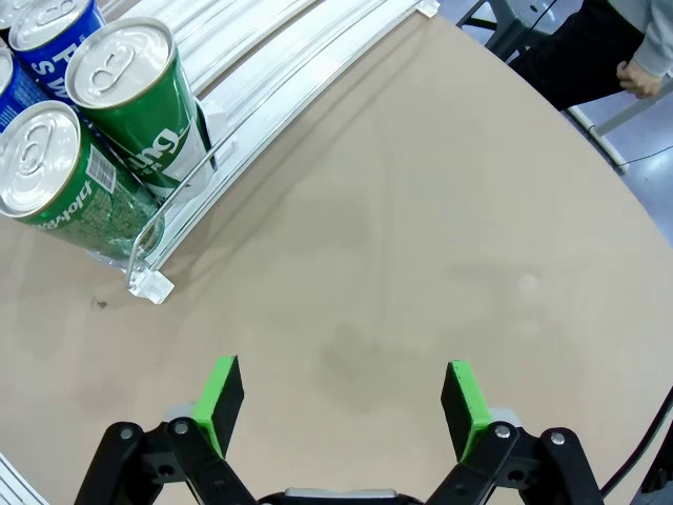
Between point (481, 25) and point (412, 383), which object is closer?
point (412, 383)

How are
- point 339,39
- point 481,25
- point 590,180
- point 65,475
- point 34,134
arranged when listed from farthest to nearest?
point 481,25 > point 590,180 > point 339,39 > point 65,475 > point 34,134

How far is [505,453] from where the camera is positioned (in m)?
0.08

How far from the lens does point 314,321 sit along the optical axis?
0.26 m

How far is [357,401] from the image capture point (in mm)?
259

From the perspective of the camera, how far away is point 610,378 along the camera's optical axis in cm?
29.5

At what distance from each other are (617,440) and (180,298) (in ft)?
1.45

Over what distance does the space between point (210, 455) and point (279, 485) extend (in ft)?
0.64

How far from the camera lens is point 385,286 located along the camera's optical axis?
0.27 metres

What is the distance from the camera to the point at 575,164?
322 millimetres

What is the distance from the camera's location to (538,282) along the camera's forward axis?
29.4 cm

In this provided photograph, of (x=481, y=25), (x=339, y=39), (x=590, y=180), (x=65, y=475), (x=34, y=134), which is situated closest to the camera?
(x=34, y=134)

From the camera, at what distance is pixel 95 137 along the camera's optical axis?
0.14 metres

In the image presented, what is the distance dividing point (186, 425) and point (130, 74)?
0.13m

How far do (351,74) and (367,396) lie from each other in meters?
0.26

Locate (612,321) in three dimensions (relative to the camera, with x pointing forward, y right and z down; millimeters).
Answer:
(303, 276, 59)

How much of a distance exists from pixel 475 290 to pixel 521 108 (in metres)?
0.19

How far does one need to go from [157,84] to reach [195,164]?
0.08 m

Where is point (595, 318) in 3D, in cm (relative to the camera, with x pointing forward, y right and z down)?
(30.0, 24.9, 5.4)

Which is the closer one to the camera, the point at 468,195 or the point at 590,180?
the point at 468,195

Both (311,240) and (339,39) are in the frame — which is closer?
(311,240)

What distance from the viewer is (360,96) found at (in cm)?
29.4

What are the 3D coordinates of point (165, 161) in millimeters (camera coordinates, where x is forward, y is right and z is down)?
(182, -90, -53)
